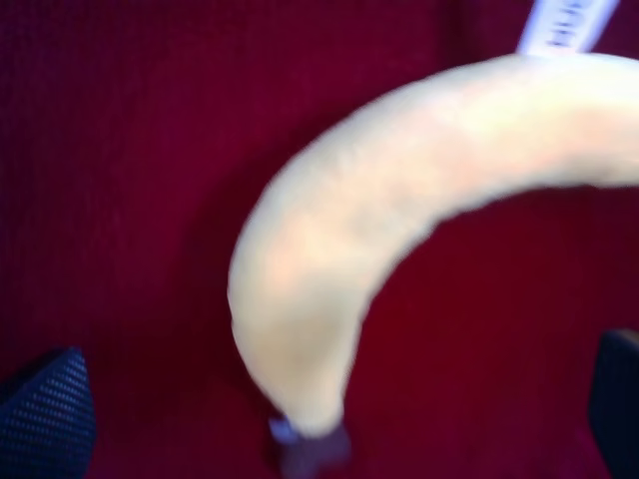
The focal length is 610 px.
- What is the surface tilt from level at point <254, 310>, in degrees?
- About 19 deg
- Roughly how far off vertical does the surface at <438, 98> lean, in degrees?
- About 55 deg
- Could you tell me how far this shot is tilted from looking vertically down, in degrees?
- About 4 deg
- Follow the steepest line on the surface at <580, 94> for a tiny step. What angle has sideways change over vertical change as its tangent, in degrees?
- About 78 deg
